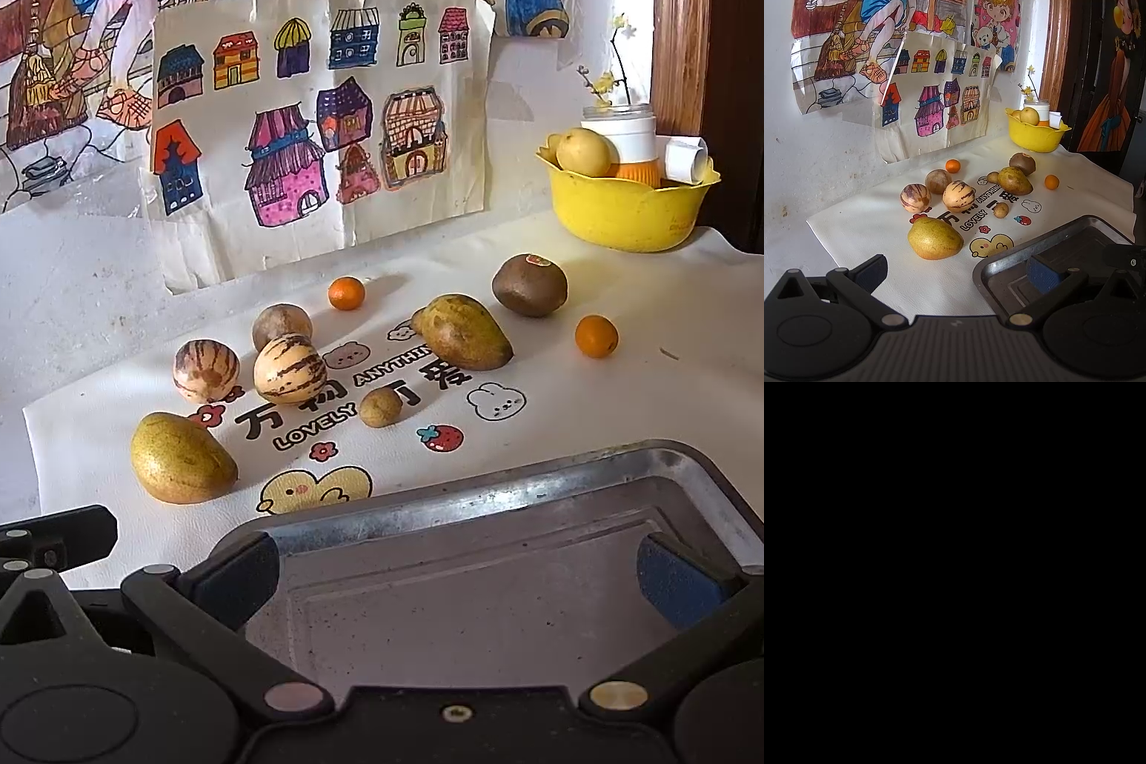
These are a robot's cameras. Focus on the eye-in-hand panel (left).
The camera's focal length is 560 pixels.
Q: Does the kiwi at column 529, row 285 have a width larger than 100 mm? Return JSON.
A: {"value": false}
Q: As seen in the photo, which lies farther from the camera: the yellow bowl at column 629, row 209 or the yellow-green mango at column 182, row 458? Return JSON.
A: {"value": "yellow bowl"}
